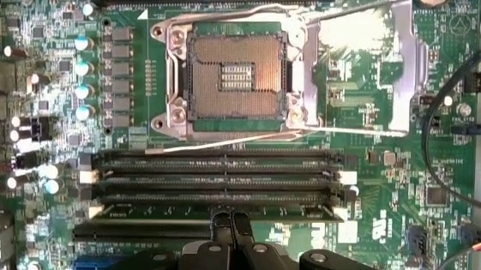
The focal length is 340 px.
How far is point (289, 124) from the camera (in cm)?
19.8
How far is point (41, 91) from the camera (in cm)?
21.0
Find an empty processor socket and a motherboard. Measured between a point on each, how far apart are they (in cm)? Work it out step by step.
Empty processor socket: pixel (228, 77), depth ≈ 20.2 cm
Motherboard: pixel (387, 171), depth ≈ 20.2 cm
Offset in the image plane ≈ 11.1 cm
Depth offset = 20.2 − 20.2 = 0.0 cm
Distance = √(offset in the image plane² + depth offset²) = √(11.1² + 0.0²) = 11.1 cm
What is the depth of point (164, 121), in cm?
20.5
